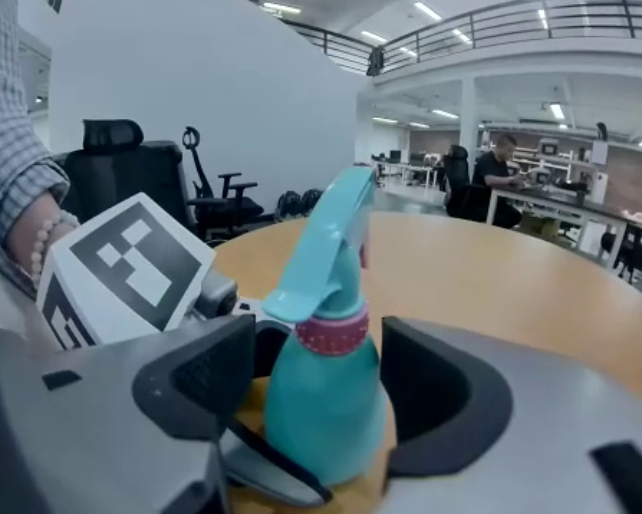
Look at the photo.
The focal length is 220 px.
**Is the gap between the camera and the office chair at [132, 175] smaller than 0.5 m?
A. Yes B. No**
B.

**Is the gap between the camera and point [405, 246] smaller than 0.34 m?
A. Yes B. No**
B.

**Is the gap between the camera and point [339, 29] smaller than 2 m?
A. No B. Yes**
A.

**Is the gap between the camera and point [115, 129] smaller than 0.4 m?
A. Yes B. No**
B.

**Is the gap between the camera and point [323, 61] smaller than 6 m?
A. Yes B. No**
A.

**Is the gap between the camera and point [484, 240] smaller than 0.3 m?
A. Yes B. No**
B.

